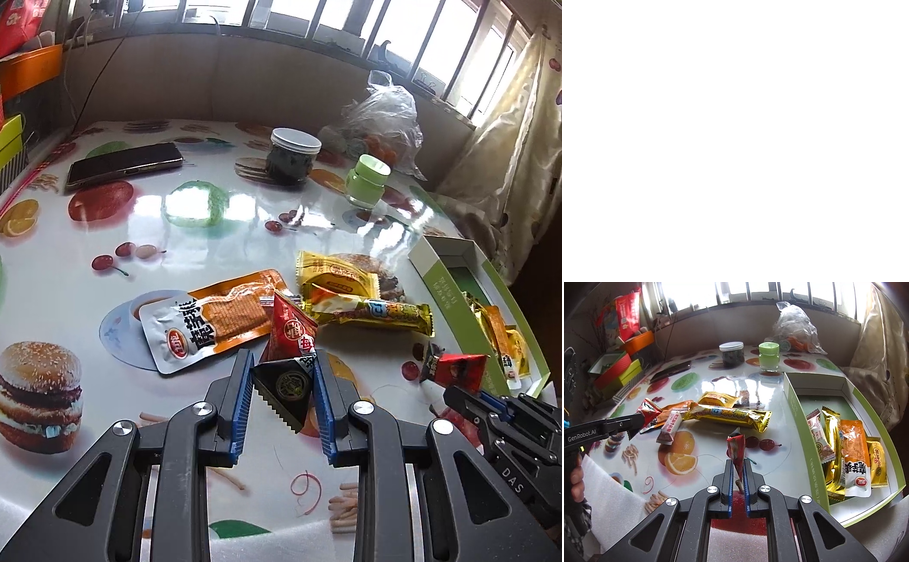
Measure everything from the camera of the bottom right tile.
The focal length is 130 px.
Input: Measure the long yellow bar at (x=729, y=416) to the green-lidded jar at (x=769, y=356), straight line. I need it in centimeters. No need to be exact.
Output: About 21 cm
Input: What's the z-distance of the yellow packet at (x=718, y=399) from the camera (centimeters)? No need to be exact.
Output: About 22 cm
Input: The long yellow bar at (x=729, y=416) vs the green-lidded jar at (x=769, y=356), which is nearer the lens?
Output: The long yellow bar
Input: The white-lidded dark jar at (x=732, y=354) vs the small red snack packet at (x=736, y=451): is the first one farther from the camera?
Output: Yes
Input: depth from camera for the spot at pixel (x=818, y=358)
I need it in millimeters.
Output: About 348 mm
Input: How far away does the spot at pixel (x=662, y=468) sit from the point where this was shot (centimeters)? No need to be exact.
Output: About 16 cm
